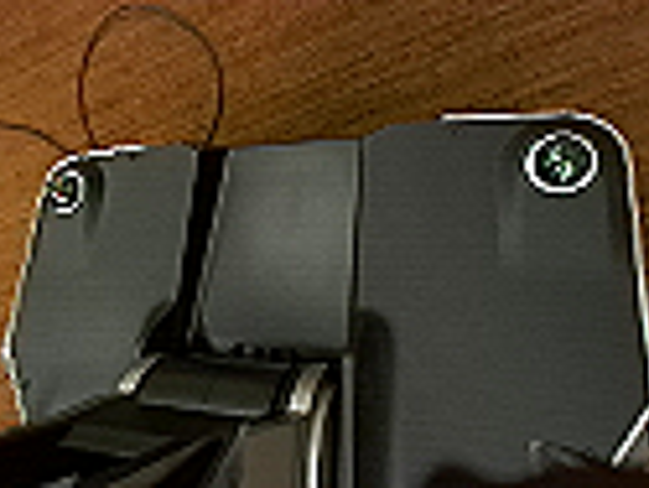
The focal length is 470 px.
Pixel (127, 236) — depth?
0.526 m

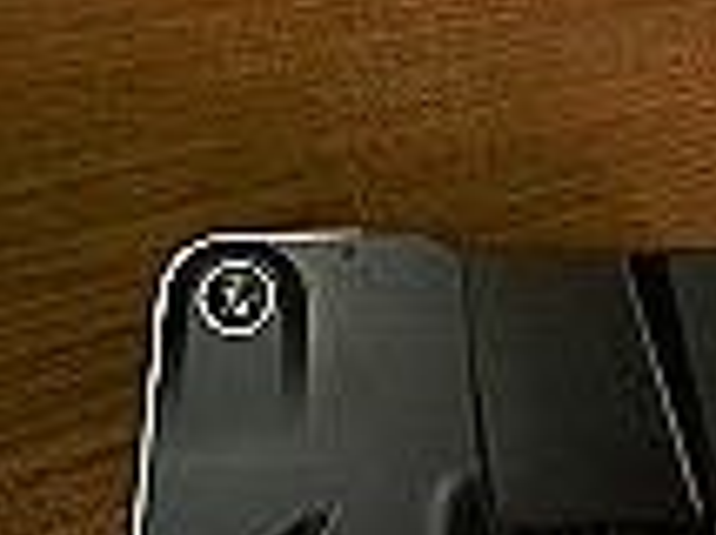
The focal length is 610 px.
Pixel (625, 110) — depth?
0.847 m

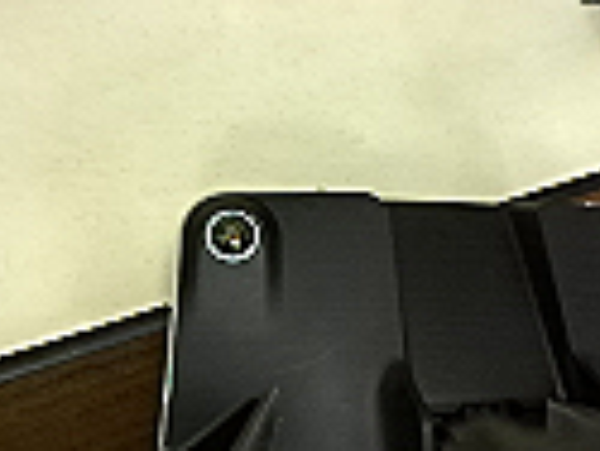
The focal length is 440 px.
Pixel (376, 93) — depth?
0.847 m

